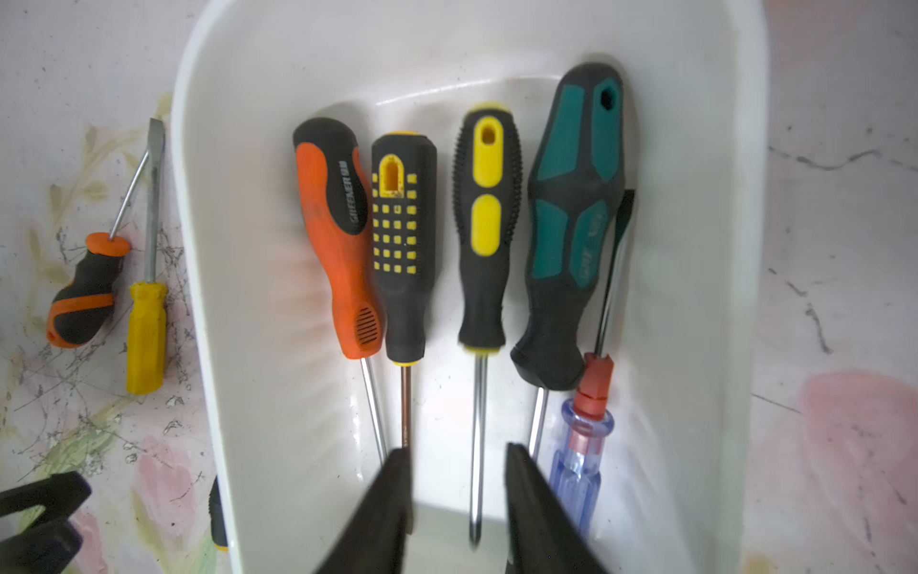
- If the camera may only move in a straight line, which of the long screwdriver seen at (486, 162) or the yellow-handled screwdriver seen at (148, 314) is the shorter trip to bump?
= the long screwdriver
- Which way would a fan aimed from the long screwdriver seen at (486, 162) at the yellow-handled screwdriver seen at (148, 314) push the air, left or right as seen by the camera?
= left
- Looking at this photo, which side of the long screwdriver seen at (486, 162) holds the yellow-handled screwdriver seen at (148, 314), left or right?
= left
- If I tell someone to run a cable straight from the camera to one object, which needs less cable, the yellow-handled screwdriver seen at (148, 314) or the long screwdriver seen at (486, 162)?
= the long screwdriver
